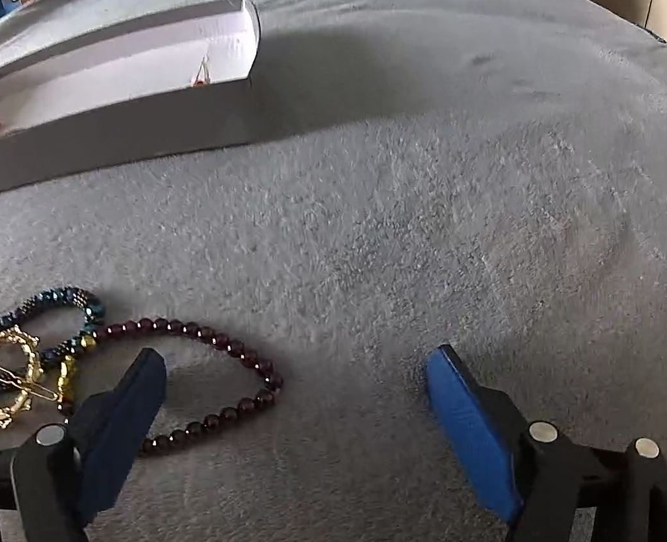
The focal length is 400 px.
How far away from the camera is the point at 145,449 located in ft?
0.323

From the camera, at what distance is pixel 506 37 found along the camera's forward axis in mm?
321

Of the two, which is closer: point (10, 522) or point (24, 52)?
point (10, 522)

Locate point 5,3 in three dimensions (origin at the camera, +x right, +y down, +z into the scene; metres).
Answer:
(-1.547, -1.290, 1.079)

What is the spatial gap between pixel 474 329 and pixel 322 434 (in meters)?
0.059

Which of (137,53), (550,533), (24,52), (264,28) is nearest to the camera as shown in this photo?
(550,533)

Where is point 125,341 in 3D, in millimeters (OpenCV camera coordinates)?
(-70, 25, 122)

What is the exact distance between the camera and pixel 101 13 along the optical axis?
456mm

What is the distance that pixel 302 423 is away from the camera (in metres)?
0.107

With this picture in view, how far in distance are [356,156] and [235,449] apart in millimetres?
139

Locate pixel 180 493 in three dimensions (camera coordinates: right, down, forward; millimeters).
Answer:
(-40, 62, 91)

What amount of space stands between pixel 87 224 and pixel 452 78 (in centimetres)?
24.3

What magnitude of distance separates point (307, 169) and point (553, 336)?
12.6 cm

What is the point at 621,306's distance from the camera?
12.8 centimetres

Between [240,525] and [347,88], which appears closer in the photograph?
[240,525]

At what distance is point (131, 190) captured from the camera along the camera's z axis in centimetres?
17.2

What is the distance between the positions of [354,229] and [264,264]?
3.7cm

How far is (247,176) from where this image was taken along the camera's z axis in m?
0.176

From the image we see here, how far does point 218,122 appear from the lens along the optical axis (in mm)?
176

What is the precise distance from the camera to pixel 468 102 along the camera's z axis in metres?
0.222

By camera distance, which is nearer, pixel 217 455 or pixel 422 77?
pixel 217 455

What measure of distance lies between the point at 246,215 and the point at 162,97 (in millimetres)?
71

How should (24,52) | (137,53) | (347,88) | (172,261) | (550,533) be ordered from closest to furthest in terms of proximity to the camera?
(550,533)
(172,261)
(347,88)
(137,53)
(24,52)
